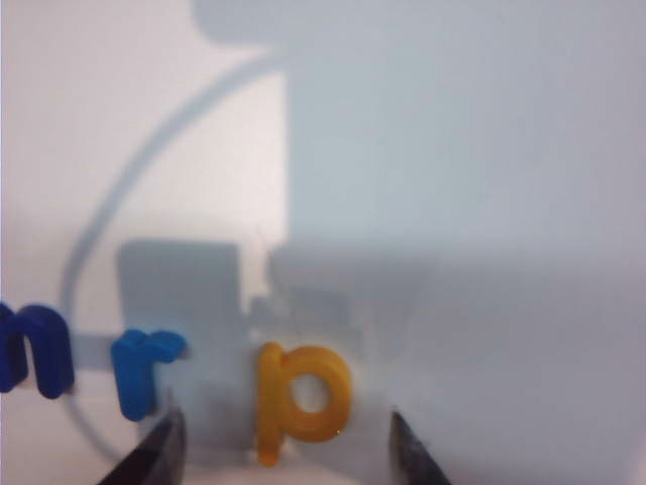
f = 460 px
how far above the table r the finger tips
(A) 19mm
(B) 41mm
A

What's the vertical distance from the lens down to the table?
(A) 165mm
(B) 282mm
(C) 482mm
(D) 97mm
D

